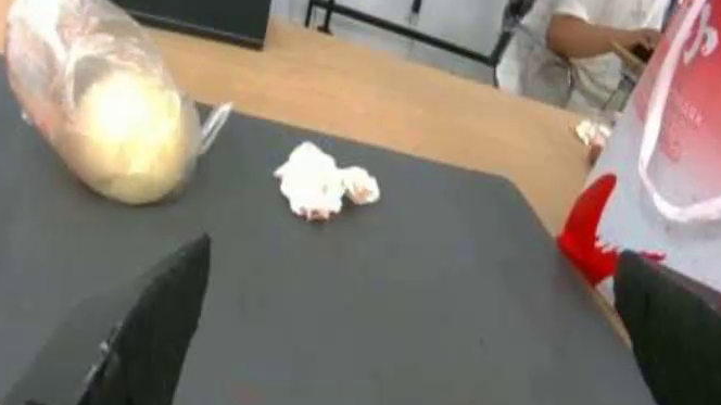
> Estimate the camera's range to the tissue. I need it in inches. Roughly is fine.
16 inches.
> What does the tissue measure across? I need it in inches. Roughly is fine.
3 inches.
